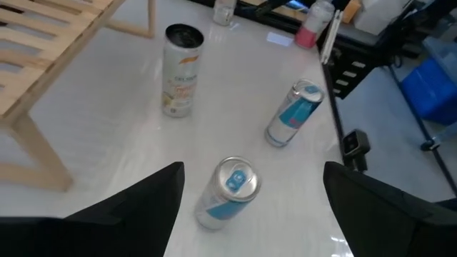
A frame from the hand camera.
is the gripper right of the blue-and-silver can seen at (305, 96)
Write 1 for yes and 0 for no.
0
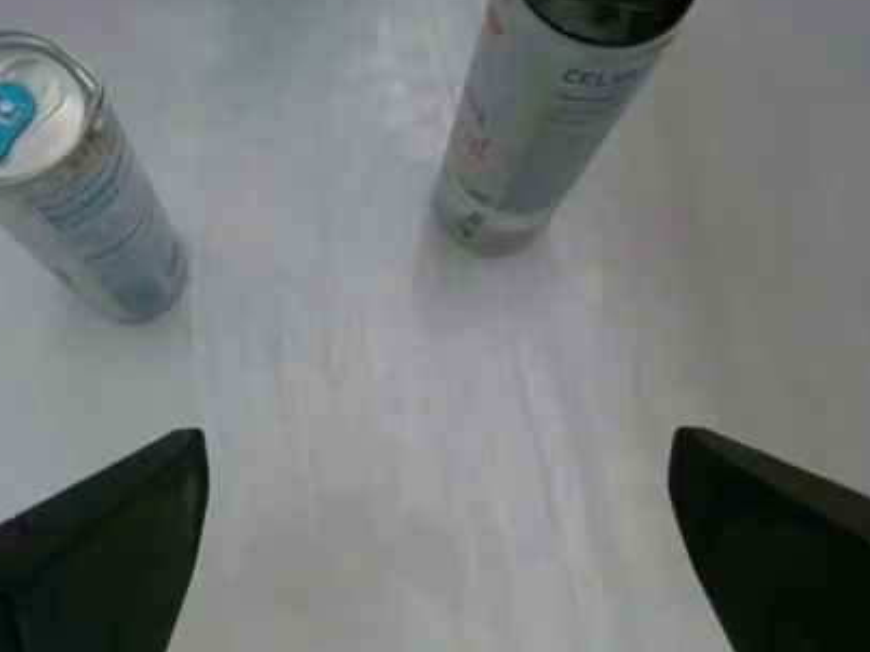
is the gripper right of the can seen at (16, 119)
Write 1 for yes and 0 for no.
1
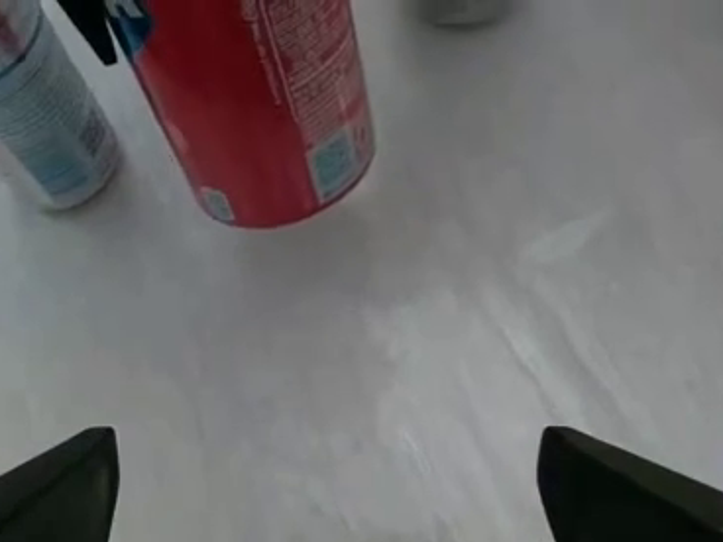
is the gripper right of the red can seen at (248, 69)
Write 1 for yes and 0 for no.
1
